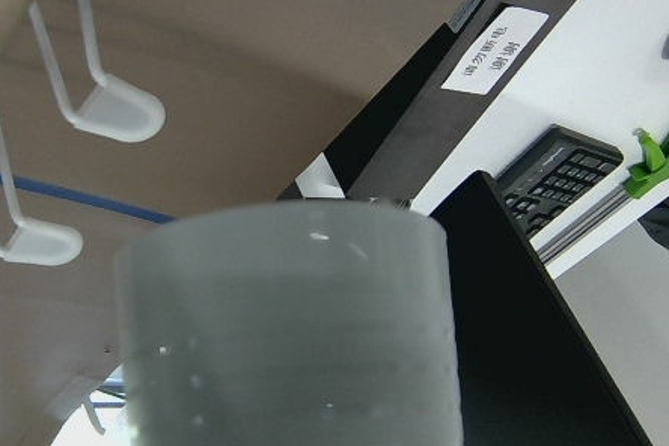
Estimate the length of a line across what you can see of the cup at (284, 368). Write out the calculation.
Actual size ≈ 6.0 cm
Opposite edges: (126, 378), (455, 358)
Size in pixels = √((455 − 126)² + (378 − 358)²) = 330 px
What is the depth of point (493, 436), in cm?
46.9
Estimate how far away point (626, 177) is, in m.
0.871
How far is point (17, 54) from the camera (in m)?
0.369
